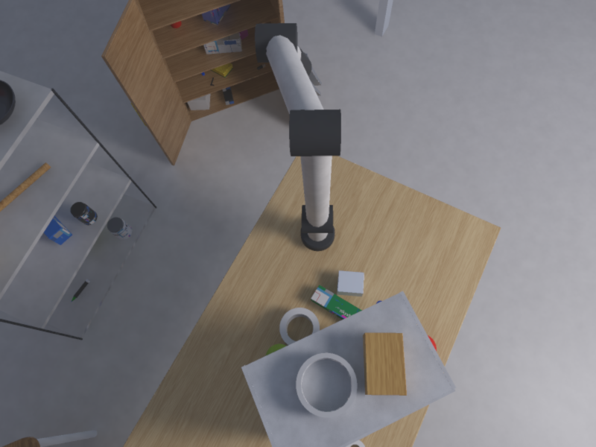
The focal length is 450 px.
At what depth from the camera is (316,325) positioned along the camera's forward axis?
1246mm

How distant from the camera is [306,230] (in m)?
1.239

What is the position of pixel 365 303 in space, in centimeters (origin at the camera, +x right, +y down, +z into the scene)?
(19.5, 23.2, 130.9)

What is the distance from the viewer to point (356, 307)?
4.173 ft

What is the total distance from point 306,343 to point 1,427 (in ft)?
6.308

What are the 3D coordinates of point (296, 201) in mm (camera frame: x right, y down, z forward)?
(-4, -70, 1433)

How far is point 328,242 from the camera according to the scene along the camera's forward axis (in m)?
1.343

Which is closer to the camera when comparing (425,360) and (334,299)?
(425,360)

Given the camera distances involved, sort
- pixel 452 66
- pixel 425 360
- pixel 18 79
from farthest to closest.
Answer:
pixel 452 66
pixel 18 79
pixel 425 360

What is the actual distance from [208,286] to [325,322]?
0.981m

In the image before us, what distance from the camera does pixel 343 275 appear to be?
1.294 meters

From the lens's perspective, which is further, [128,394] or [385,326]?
[128,394]

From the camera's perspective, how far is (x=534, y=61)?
8.207ft

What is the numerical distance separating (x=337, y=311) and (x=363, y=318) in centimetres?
54.8

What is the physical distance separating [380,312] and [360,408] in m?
0.149

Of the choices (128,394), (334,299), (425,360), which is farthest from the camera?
(128,394)

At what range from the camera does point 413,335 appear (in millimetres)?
717

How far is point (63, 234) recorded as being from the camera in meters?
1.860

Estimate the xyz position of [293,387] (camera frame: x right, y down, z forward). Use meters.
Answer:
(-0.006, 0.252, 0.698)

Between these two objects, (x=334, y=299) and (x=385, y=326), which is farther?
(x=334, y=299)

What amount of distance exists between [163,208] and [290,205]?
108.4 centimetres

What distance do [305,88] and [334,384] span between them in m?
0.508

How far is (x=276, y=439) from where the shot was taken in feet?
2.209
